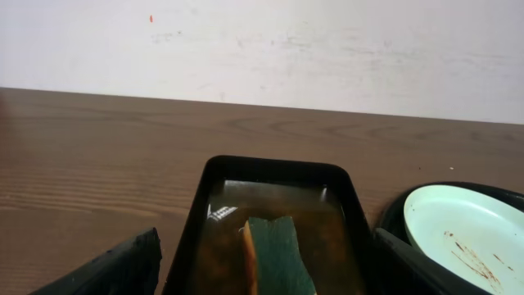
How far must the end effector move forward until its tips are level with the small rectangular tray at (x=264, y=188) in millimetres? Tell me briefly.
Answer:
About 234 millimeters along the axis.
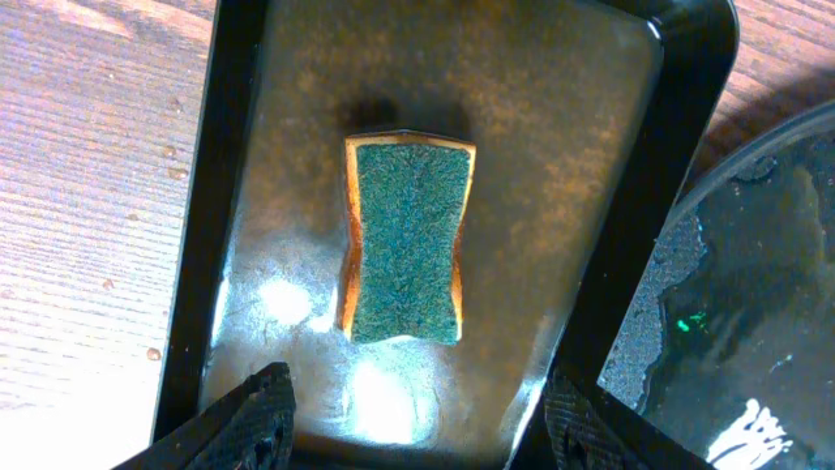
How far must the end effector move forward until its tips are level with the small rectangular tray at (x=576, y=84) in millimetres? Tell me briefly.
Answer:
About 136 millimeters along the axis.
